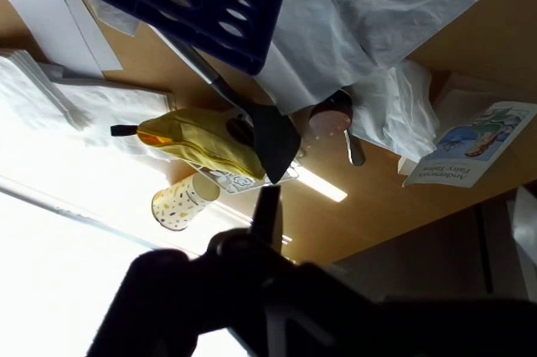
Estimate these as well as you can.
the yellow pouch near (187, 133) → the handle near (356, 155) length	26.0 centimetres
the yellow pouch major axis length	16.0 centimetres
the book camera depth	55.6 centimetres
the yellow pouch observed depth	61.9 centimetres
